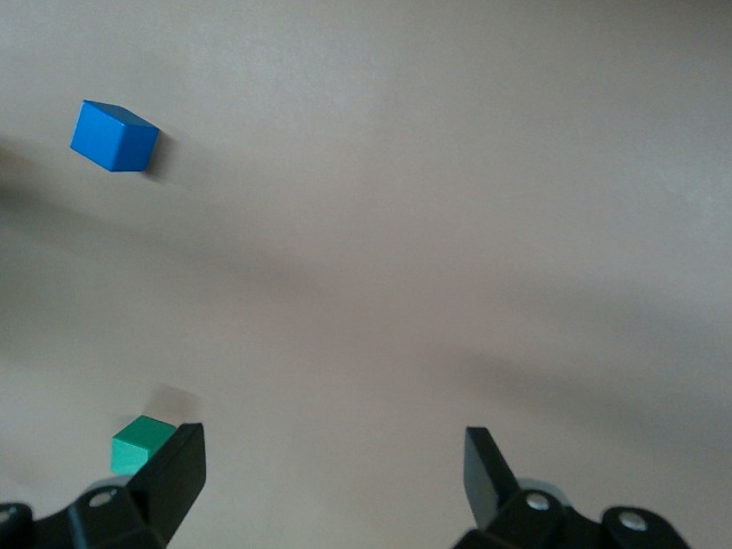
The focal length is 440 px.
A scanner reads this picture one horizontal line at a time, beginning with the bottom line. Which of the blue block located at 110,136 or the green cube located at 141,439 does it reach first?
the green cube
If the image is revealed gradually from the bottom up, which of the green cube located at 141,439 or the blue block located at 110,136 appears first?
the green cube
